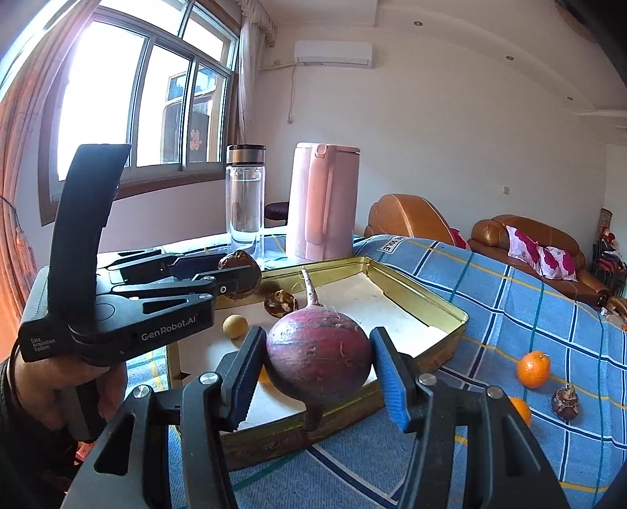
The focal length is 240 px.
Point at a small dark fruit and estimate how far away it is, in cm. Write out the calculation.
Position in the image: (279, 303)
Edges: (266, 310), (294, 296)
Apparent size = sqrt((294 - 266)^2 + (310 - 296)^2) = 31 px
Physical size: about 3.7 cm
Distance = focal length * physical size / apparent size = 240 * 3.7 / 31 = 28.6 cm
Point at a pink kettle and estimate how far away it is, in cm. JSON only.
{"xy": [325, 174], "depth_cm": 33.3}
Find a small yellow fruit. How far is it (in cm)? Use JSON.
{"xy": [236, 325], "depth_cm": 23.1}
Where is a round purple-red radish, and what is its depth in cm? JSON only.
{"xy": [318, 361], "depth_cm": 9.2}
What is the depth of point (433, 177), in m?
2.177
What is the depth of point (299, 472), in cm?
12.1
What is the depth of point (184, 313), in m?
0.109
